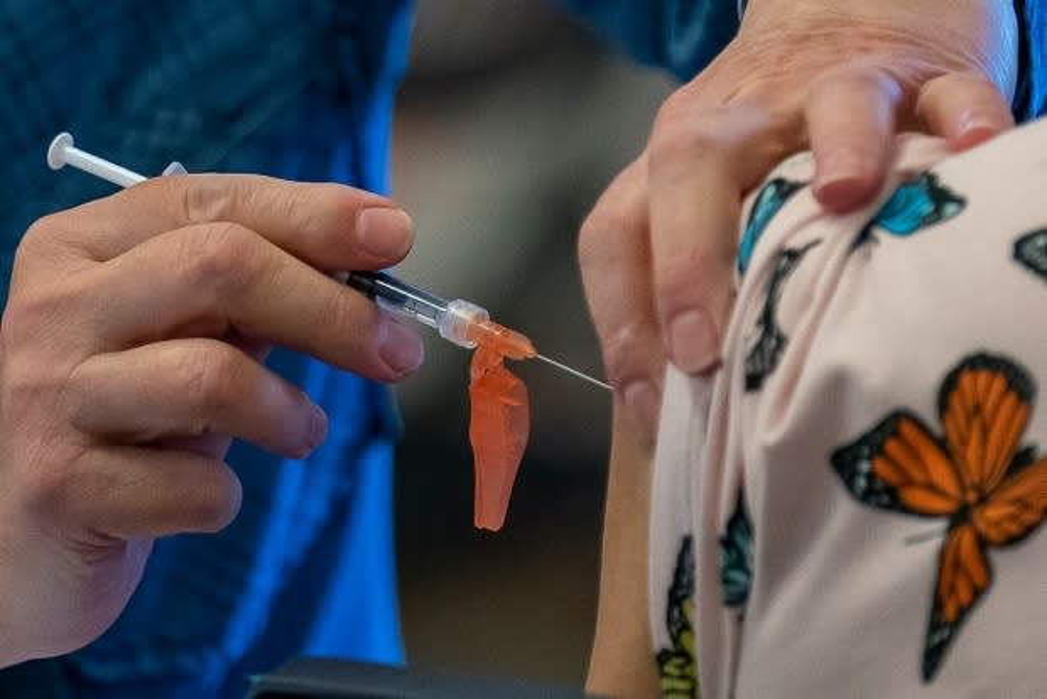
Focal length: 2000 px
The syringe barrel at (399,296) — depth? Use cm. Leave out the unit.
52.7
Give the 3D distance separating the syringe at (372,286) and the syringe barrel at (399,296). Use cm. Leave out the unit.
0.8
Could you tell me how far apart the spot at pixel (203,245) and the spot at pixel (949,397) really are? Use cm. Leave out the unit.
21.6
